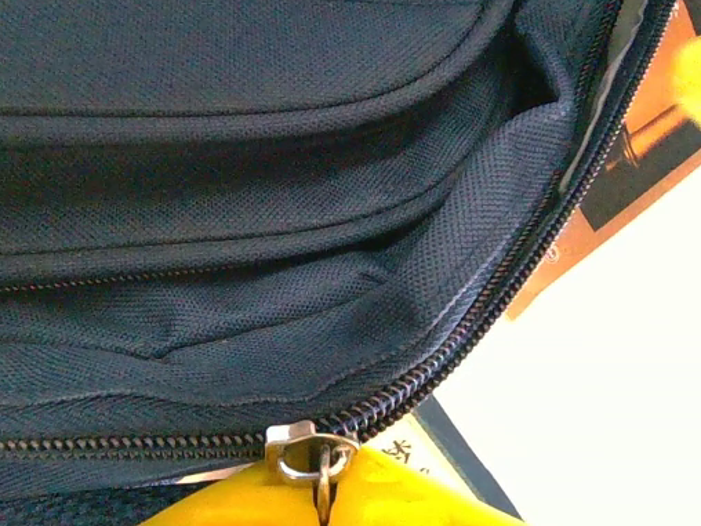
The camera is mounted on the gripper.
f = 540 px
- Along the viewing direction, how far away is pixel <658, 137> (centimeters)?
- 25.9 centimeters.
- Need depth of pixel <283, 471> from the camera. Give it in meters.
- 0.077 meters.
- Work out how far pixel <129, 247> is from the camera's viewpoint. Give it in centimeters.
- 10.1 centimeters.
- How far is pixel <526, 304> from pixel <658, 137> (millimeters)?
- 108 millimeters.
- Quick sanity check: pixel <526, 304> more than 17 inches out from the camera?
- No.
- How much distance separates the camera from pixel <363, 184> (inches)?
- 4.7 inches.
